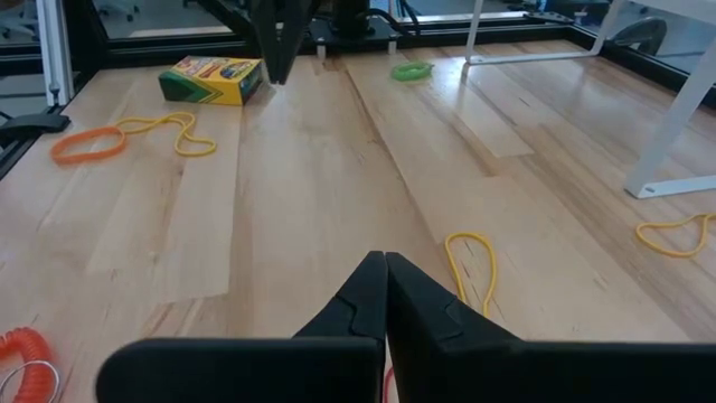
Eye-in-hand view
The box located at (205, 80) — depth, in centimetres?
The depth is 40.0cm.

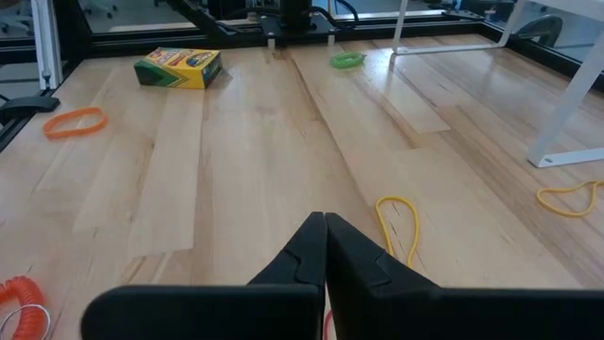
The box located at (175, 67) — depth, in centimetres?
The depth is 40.0cm.

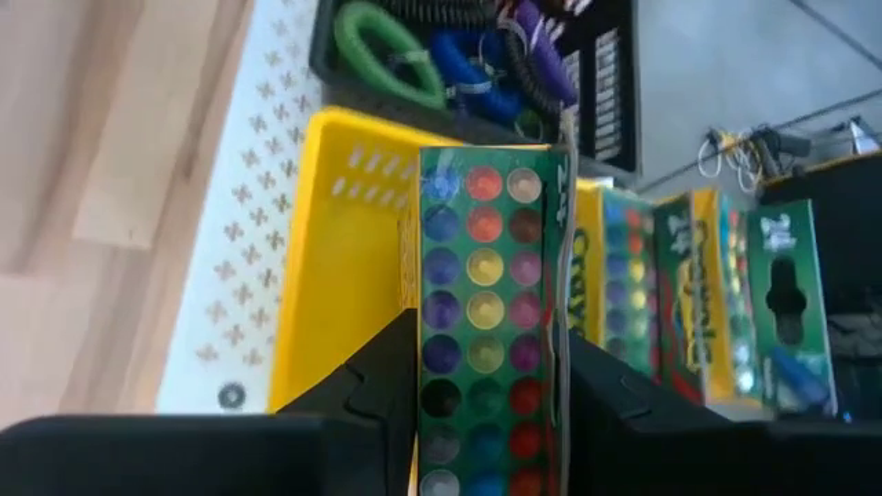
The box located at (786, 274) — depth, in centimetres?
The depth is 14.9cm.

